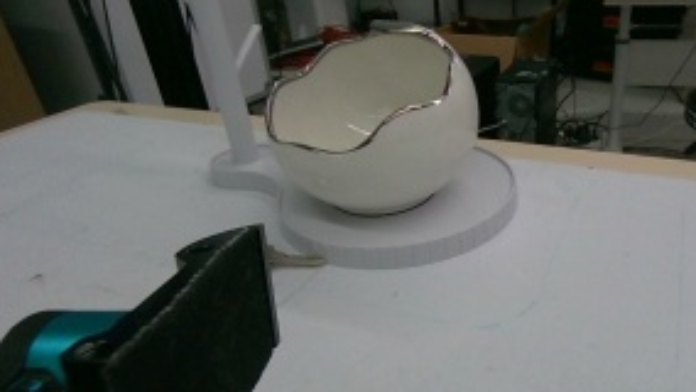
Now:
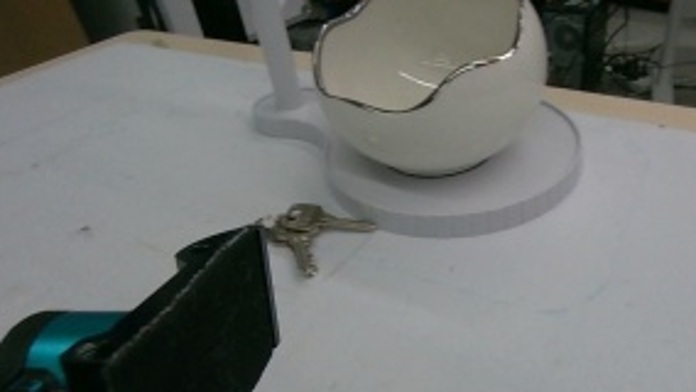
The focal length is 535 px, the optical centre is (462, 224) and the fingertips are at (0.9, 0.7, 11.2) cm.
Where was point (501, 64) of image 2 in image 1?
[433, 109]
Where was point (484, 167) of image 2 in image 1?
[425, 206]
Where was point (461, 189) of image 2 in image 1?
[405, 225]
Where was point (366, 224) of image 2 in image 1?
[315, 259]
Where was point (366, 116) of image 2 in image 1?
[313, 158]
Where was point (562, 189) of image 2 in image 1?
[498, 223]
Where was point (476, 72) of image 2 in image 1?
[411, 115]
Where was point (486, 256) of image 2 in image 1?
[427, 282]
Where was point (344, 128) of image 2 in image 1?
[295, 173]
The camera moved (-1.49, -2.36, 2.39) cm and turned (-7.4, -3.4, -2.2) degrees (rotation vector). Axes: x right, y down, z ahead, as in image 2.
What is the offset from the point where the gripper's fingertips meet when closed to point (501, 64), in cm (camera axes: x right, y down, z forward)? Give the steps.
In image 1: (433, 109)
Lens distortion: small
With the camera's turn undone = (433, 109) rotated by (7.4, 3.4, 2.2) degrees = (470, 34)
Parallax in x = 470 - 501 = -31 px
Pixels from centre = 470 - 462 = 8 px
Depth = (focal length × move right - pixels from centre × move ahead) / parallax = (535 × (-1.49) - 8 × 2.39) / (-31) = (-797.15 - 19.12) / (-31) = -816.27 / (-31) = 26.3 cm
Right of the camera = (x - centre x) × depth / focal length = (501 - 462) × 26.3 / 535 = 1.9 cm
Down from the camera = (y - centre y) × depth / focal length = (64 - 224) × 26.3 / 535 = -7.9 cm
From the fingertips = (right, down, depth) - fingertips = (1.9, -7.9, 26.3) - (0.9, 0.7, 11.2) = (1.0, -8.6, 15.1) cm
Is that point where the fingertips would close? no
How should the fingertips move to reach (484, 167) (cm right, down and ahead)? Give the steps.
In image 1: (425, 206)
Lens distortion: small
With the camera's turn undone = (425, 206) rotated by (7.4, 3.4, 2.2) degrees = (459, 135)
Parallax in y = 135 - 167 = -32 px
Pixels from centre = 135 - 224 = -89 px
Depth = (focal length × move down - pixels from centre × move ahead) / parallax = (535 × (-2.36) - (-89) × 2.39) / (-32) = (-1262.6 - (-212.71)) / (-32) = -1049.89 / (-32) = 32.8 cm
Right of the camera = (x - centre x) × depth / focal length = (484 - 462) × 32.8 / 535 = 1.3 cm
Down from the camera = (y - centre y) × depth / focal length = (167 - 224) × 32.8 / 535 = -3.5 cm
From the fingertips = (right, down, depth) - fingertips = (1.3, -3.5, 32.8) - (0.9, 0.7, 11.2) = (0.4, -4.2, 21.6) cm
Is that point where the fingertips would close? no
